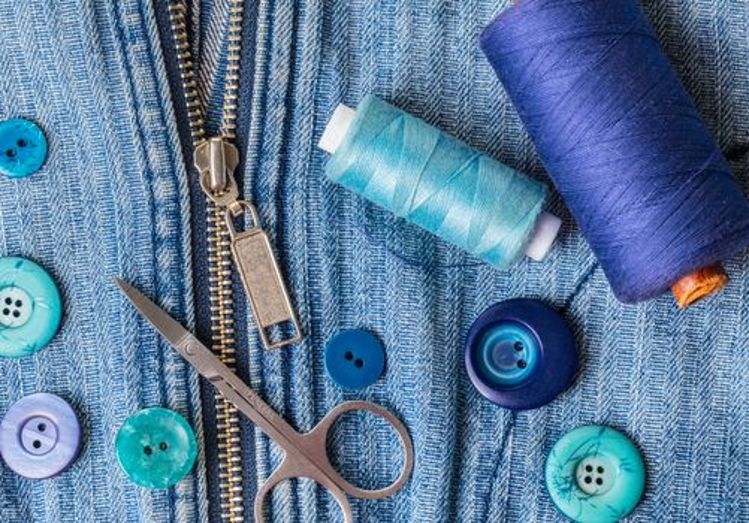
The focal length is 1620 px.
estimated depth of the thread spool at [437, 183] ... 384 mm
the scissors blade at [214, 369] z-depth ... 395 mm
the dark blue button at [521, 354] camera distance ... 400 mm
